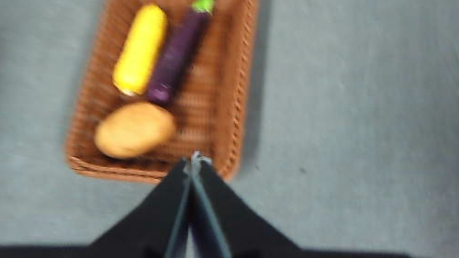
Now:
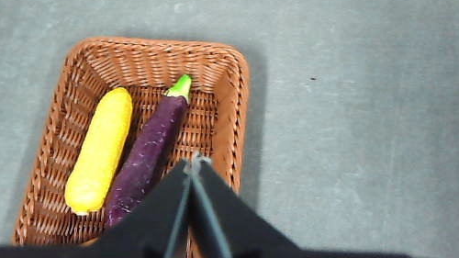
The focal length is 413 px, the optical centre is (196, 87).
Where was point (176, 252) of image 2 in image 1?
on the gripper
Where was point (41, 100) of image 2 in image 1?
[87, 20]
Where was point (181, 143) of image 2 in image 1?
[202, 49]
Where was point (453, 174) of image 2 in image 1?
[417, 70]
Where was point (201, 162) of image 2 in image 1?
on the gripper
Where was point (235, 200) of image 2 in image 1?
on the gripper
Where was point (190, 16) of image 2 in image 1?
out of view
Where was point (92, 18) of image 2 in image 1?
out of view
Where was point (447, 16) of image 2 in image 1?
out of view
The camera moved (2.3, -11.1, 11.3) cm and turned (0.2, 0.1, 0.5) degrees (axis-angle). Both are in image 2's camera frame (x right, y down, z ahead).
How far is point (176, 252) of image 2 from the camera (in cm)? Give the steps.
In image 1: it moves with the camera, so can't triangulate
Depth ≈ 9.2 cm
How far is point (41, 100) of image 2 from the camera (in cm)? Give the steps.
In image 1: (87, 20)
Lens distortion: small
Corrected for the turn = (87, 20) rotated by (-0.2, -0.1, -0.5) degrees = (86, 22)
Shift in y = 22 − 100 = -78 px
Pixels from centre = 22 − 87 = -65 px
Depth = (focal length × move down − pixels from centre × move ahead) ÷ shift = (413 × (-11.1) − (-65) × 11.3) ÷ (-78) = (-4584.3 − (-734.5)) ÷ (-78) = -3849.8 ÷ (-78) = 49.4 cm
